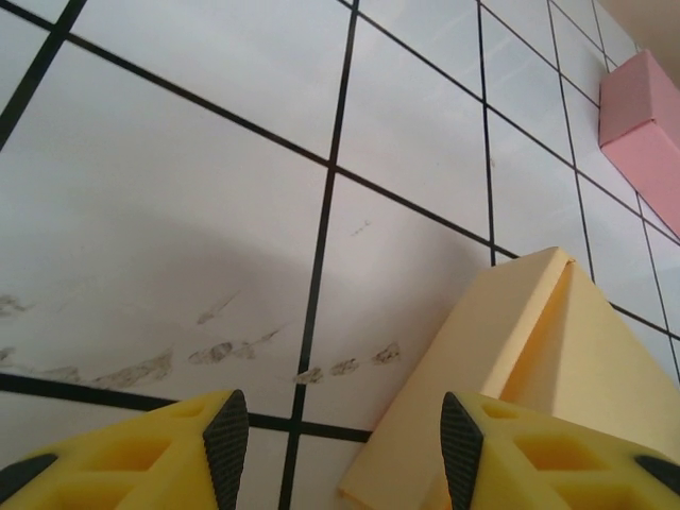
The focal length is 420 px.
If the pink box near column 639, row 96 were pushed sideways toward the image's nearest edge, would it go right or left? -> right
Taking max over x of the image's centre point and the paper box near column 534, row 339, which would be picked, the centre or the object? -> the object
